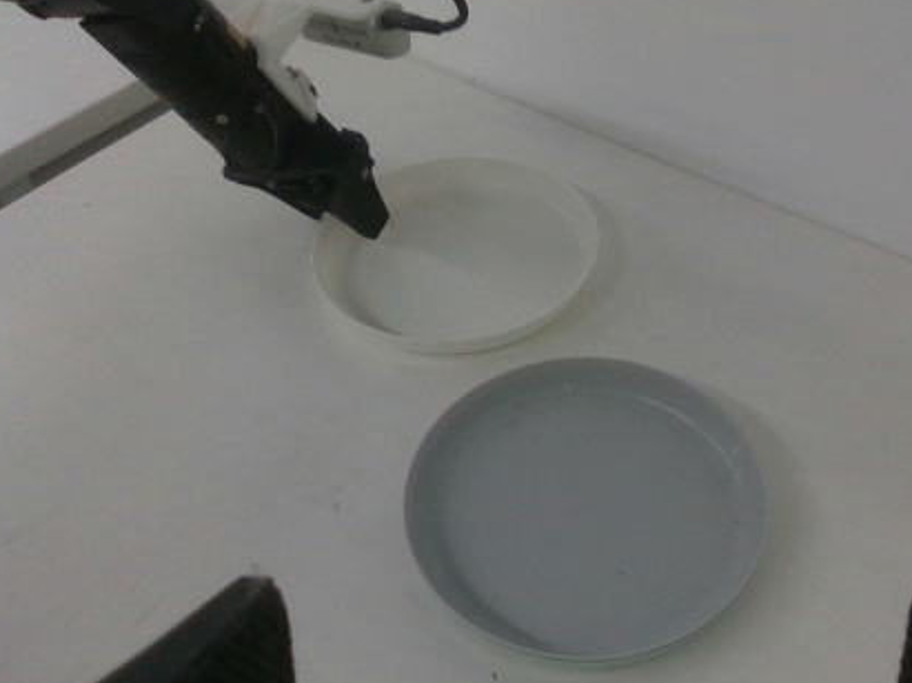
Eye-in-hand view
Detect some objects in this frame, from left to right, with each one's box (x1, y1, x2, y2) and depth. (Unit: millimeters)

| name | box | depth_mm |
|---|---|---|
| white plate | [313, 160, 599, 353] | 673 |
| gray plate | [404, 359, 766, 661] | 525 |

